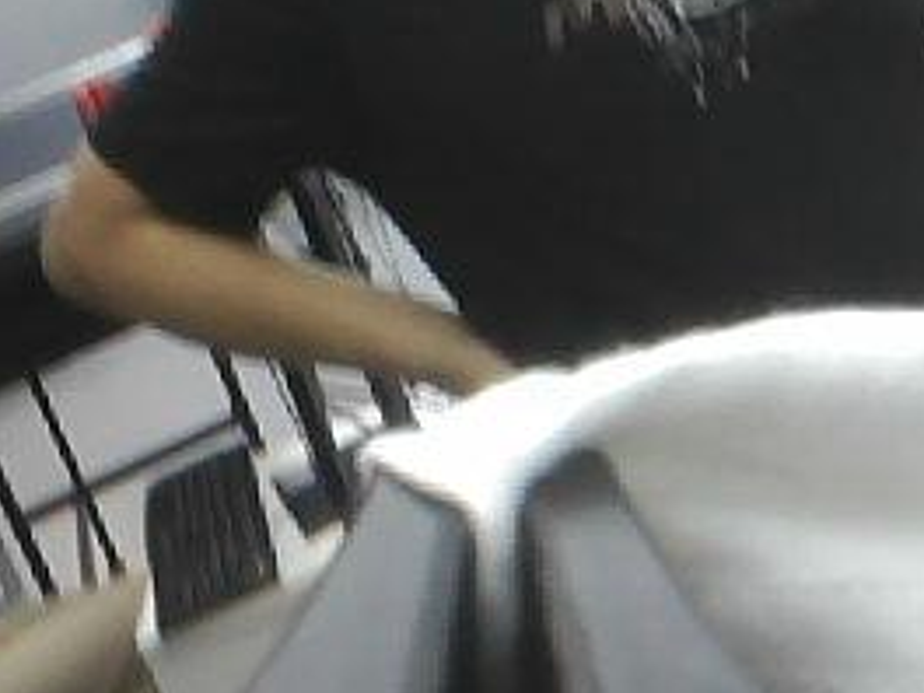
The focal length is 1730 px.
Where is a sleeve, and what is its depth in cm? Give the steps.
Location: (236, 106)
Opposite edges: (161, 210), (319, 5)
Apparent span = sqrt((319 - 161)^2 + (210 - 5)^2) = 259 px
Real span ≈ 15.7 cm
Distance from the camera = focal length * real span / apparent span = 1730 * 15.7 / 259 = 104.9 cm
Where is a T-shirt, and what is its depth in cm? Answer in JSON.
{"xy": [603, 19], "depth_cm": 93.8}
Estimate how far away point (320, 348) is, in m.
1.041
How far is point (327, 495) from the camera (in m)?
2.151
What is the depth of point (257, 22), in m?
0.983
